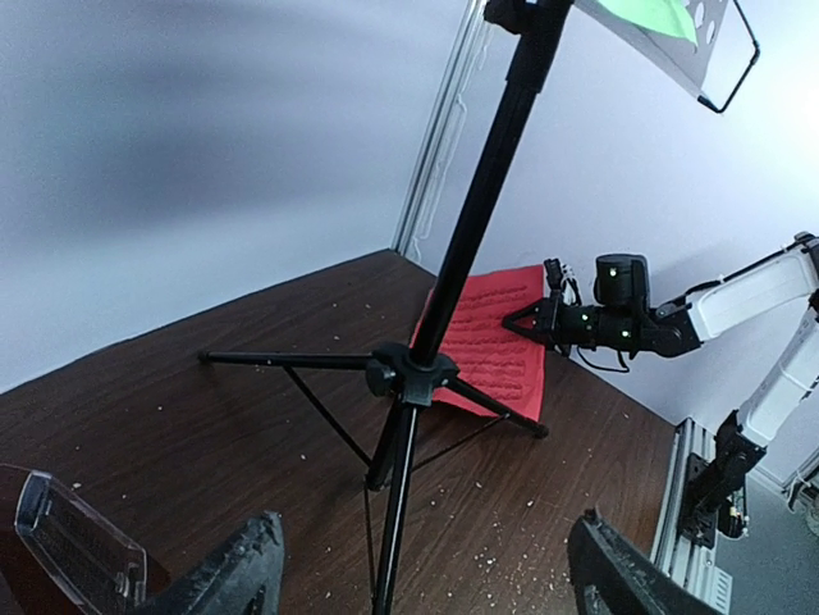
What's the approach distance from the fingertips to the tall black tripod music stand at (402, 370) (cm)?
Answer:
20.5 centimetres.
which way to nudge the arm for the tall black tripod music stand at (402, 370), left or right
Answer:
Left.
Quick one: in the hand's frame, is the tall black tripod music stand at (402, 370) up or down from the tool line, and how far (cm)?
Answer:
7.8 centimetres down.
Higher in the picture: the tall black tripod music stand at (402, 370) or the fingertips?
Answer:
The tall black tripod music stand at (402, 370).
